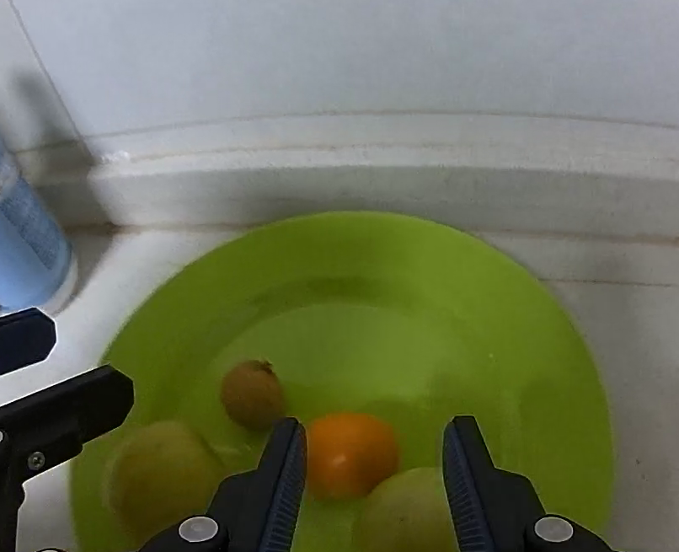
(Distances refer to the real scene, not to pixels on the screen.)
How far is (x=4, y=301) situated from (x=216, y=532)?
251 mm

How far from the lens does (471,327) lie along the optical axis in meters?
0.21

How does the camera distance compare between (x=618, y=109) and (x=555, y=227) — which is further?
(x=555, y=227)

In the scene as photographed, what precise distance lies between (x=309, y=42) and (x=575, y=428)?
0.19 m

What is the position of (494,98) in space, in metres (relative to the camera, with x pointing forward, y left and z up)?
(0.216, -0.068, 0.080)

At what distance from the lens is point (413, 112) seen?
0.761 ft

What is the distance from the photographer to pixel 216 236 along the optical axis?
29.5 centimetres

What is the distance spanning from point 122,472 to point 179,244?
163 millimetres

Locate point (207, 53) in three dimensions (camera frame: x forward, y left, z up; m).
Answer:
(0.224, 0.063, 0.105)

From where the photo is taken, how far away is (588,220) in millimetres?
237

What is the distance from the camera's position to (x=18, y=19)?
21.5 centimetres

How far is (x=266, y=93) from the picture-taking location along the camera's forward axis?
0.781 ft

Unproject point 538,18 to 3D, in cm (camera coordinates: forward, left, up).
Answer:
(18.0, -7.8, 10.5)

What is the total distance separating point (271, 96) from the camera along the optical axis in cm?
23.8

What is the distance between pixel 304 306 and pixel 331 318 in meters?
0.01

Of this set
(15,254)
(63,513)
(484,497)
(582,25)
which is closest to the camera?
(484,497)

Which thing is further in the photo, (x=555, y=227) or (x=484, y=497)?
(x=555, y=227)

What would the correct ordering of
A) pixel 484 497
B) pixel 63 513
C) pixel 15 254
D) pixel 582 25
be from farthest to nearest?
pixel 15 254 > pixel 63 513 > pixel 582 25 > pixel 484 497

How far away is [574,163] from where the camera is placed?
21.8 centimetres

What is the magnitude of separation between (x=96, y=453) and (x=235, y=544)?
155 mm

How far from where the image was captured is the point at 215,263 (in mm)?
252

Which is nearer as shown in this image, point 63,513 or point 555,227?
point 63,513

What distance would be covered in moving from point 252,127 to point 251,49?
4.6 cm
